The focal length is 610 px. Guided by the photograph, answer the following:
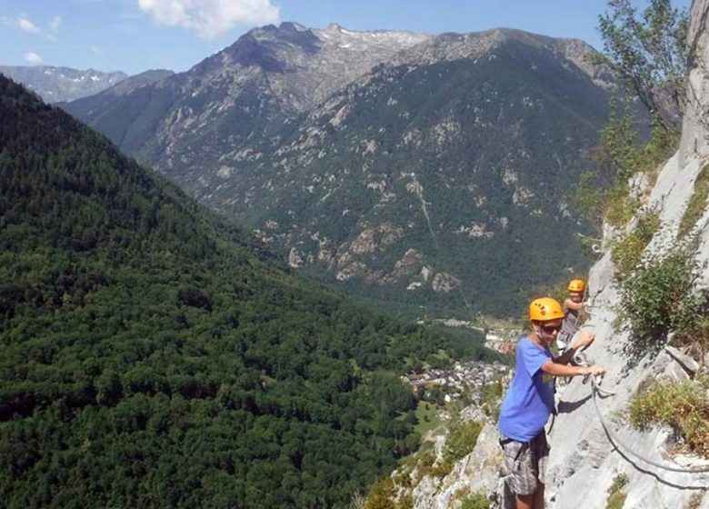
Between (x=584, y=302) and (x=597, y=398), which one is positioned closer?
(x=597, y=398)

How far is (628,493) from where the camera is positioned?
9008mm

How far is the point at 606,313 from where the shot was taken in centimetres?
1474

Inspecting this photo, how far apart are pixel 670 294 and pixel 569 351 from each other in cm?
207

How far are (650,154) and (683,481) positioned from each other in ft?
73.4

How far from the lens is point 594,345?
13617 millimetres

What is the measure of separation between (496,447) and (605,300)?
17.7 feet

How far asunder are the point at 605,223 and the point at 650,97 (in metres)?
10.3

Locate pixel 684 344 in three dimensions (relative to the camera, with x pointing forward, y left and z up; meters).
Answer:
(10.31, -5.54, -1.52)

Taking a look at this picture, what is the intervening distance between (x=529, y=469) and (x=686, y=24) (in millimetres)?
25321

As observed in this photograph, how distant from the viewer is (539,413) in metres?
9.53

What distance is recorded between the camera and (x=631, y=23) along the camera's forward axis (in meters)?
29.8

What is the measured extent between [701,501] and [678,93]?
2019cm

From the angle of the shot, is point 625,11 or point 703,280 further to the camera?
point 625,11

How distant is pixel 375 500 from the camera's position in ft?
83.6

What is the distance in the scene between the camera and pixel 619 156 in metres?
31.9

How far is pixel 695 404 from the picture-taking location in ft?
28.4

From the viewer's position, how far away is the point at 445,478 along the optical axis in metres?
21.6

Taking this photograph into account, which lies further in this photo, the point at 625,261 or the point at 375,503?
the point at 375,503

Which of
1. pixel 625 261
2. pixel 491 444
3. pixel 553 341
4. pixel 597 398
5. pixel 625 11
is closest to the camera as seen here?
pixel 553 341

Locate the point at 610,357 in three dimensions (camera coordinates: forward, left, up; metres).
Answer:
(12.23, -5.10, -2.06)

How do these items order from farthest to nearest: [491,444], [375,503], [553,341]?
[375,503], [491,444], [553,341]

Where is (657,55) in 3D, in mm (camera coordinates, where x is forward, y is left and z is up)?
(28469, -14070, 9218)
